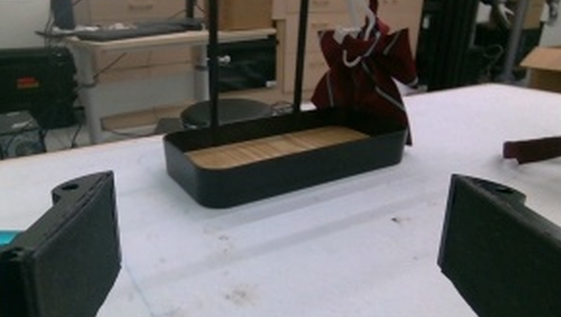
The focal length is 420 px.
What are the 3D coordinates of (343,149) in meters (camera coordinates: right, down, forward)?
(0.048, -0.007, 0.336)

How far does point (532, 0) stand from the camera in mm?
3560

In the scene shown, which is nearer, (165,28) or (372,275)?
(372,275)

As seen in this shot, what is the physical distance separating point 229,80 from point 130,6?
822 mm

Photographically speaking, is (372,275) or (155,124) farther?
(155,124)

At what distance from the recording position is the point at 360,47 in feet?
1.197

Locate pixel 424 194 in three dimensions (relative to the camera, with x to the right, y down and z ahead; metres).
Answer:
(0.106, 0.027, 0.324)

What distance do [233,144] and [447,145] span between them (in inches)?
8.28

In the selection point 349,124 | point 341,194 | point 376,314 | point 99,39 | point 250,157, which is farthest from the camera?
point 99,39

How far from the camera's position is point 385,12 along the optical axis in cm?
331.3

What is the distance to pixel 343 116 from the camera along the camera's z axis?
17.47 inches

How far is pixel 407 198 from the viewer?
0.316m

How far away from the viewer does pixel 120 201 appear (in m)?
0.297

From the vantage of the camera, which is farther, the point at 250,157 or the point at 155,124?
the point at 155,124

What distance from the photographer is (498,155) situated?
404 millimetres

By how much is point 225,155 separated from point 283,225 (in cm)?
11.0

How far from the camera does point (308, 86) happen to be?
3161 millimetres

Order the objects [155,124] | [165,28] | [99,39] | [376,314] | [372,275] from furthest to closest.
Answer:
[155,124], [165,28], [99,39], [372,275], [376,314]

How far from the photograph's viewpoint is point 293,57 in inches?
118.87

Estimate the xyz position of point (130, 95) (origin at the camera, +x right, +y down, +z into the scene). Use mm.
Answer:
(-679, -284, 1851)

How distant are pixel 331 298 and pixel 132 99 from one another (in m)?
1.835

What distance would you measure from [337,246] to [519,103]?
0.460 m

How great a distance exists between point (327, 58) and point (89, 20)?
7.224 ft
